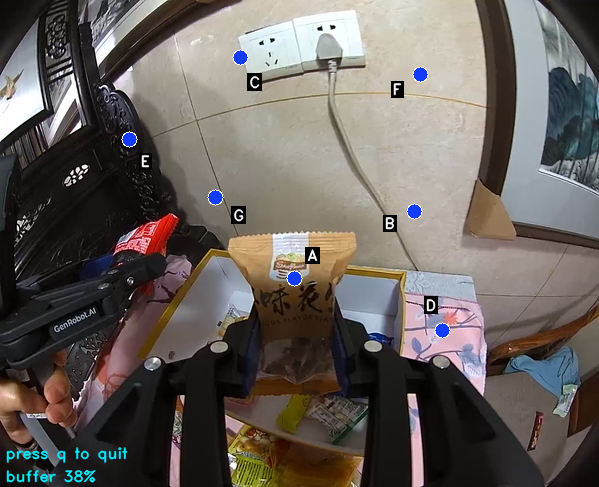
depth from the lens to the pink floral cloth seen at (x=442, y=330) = 31.2 cm
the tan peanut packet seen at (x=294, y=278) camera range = 10.1 cm
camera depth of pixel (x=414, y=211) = 34.3 cm
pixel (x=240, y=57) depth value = 25.1 cm
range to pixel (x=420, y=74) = 20.2 cm
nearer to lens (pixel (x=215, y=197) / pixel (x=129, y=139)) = pixel (x=129, y=139)
